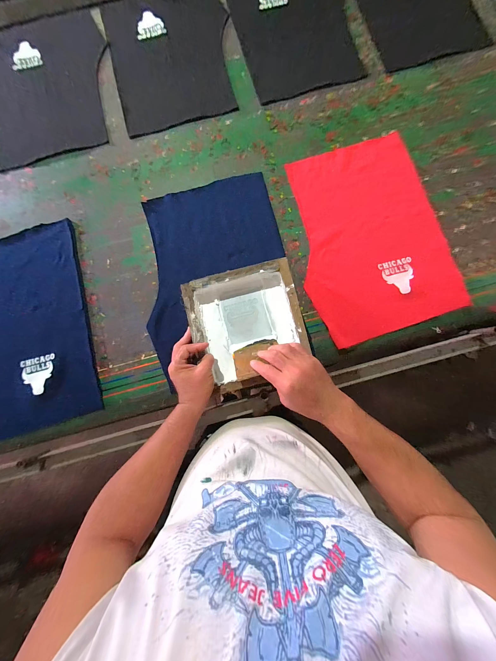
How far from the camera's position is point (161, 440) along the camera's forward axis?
39.9 cm

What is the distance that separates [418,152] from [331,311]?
0.490 meters

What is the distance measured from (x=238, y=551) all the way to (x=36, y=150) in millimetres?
990

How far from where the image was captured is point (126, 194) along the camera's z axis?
1.897ft

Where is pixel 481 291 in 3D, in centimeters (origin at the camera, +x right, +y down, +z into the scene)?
(55.8, -9.3, 54.1)

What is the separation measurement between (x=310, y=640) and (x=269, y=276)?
52.3 centimetres

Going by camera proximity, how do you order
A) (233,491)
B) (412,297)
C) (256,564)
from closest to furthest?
(256,564), (233,491), (412,297)

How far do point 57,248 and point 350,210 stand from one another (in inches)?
29.16

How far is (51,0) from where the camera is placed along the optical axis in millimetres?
654

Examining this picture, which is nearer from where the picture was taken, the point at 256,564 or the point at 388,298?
the point at 256,564

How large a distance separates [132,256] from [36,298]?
0.847 ft

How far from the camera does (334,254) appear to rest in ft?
1.796

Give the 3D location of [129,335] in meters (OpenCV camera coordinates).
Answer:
(-0.283, 0.012, 0.539)

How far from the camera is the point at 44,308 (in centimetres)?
55.5

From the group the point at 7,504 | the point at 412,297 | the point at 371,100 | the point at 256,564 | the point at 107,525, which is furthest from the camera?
the point at 7,504

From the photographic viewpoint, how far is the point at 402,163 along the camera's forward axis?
1.920 ft

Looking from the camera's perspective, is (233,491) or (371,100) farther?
(371,100)

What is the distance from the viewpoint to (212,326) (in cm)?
53.5

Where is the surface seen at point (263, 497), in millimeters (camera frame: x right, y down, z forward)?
(19, 207, 280)

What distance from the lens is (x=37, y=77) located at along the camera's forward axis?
0.637m

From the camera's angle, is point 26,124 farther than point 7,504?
No

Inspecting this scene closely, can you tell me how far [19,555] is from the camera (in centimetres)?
132.9

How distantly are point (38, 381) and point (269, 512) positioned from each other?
1.880 feet
